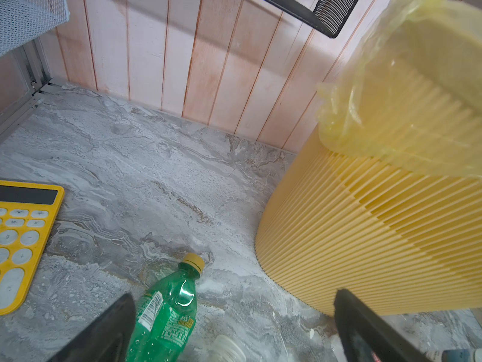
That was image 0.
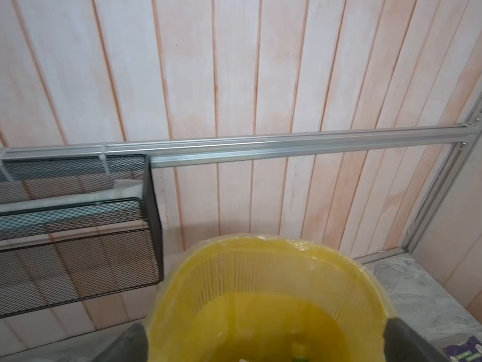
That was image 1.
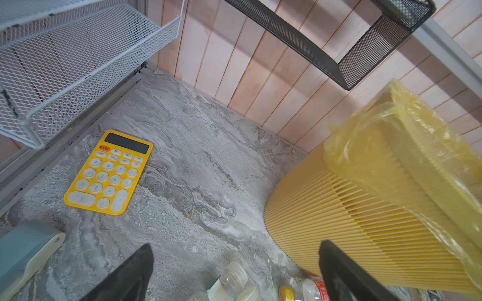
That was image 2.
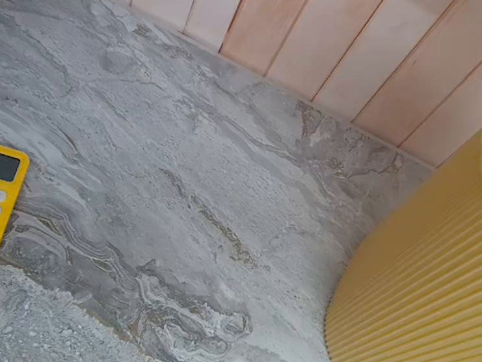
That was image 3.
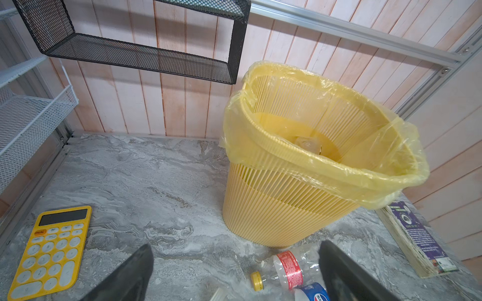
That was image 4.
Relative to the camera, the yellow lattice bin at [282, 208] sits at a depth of 0.264 m.
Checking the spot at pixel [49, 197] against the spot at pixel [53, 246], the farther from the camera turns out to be the spot at pixel [49, 197].
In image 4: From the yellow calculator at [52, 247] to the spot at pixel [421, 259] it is 0.834 m.
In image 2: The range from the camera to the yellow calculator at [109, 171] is 0.297 m.
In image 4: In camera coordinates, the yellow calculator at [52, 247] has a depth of 0.309 m.
